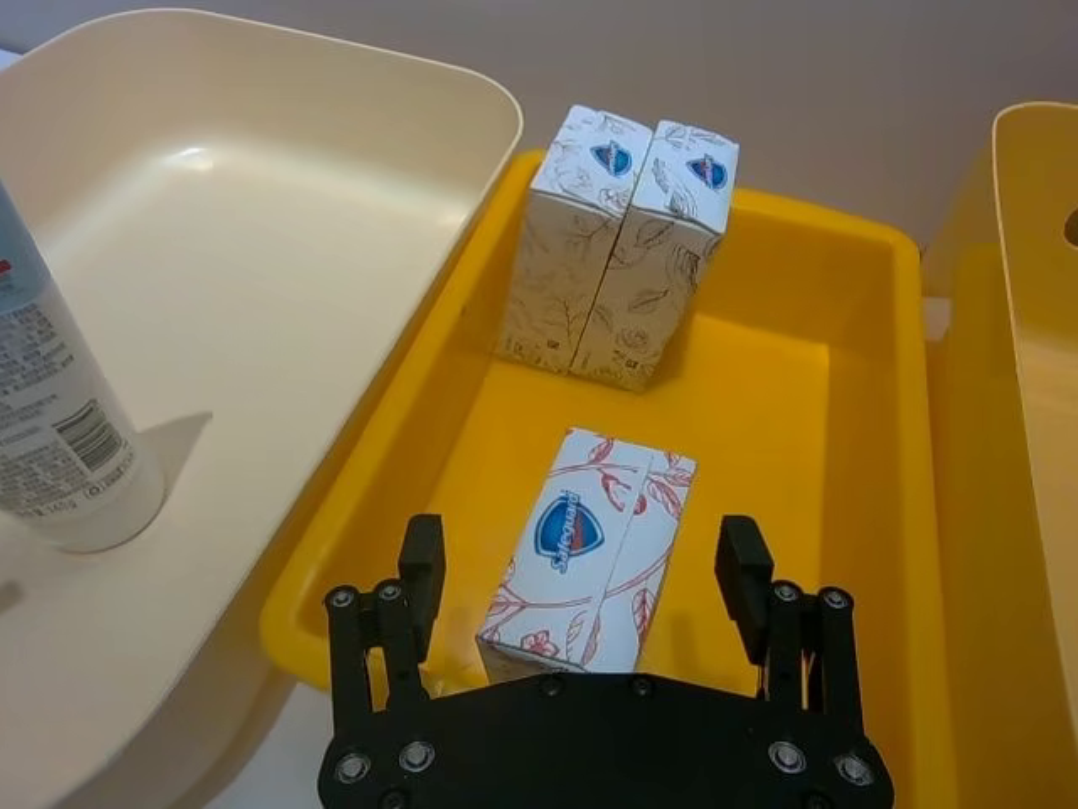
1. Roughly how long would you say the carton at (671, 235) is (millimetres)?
111
